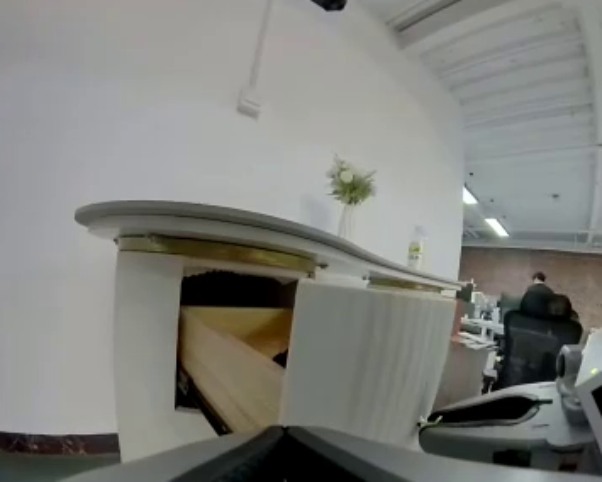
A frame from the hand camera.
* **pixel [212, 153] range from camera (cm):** 87.5
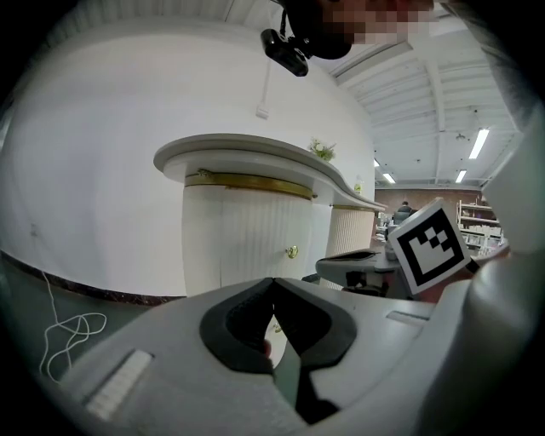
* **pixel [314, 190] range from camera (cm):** 31.9
